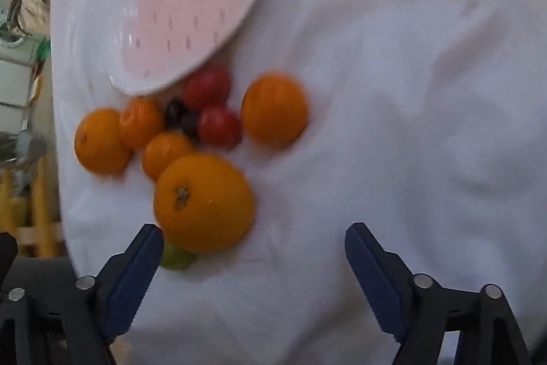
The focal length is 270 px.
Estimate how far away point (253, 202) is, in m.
0.159
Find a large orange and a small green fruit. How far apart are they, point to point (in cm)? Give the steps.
Large orange: at (204, 203), depth ≈ 14.2 cm
Small green fruit: at (177, 256), depth ≈ 16.7 cm
Difference across the image ≈ 4.8 cm
Depth difference = 16.7 − 14.2 = 2.5 cm
Distance = √(difference across the image² + depth difference²) = √(4.8² + 2.5²) = 5.4 cm
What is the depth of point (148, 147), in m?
0.186
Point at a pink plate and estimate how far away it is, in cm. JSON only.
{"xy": [195, 13], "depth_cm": 23.5}
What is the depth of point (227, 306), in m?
0.147
